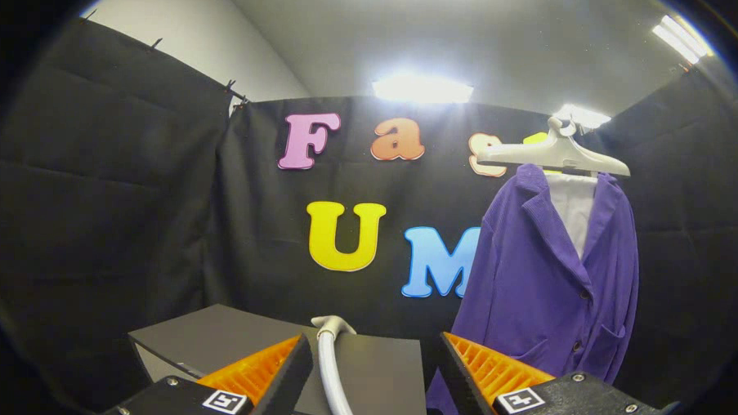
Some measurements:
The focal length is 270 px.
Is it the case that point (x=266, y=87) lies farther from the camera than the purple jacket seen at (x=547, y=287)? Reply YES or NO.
YES
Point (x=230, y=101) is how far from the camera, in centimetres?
122.7
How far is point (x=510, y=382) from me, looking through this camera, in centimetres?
7.3
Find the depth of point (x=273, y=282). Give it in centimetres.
96.4
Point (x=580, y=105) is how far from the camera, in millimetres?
2634
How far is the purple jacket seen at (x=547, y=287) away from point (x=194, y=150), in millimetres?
1306
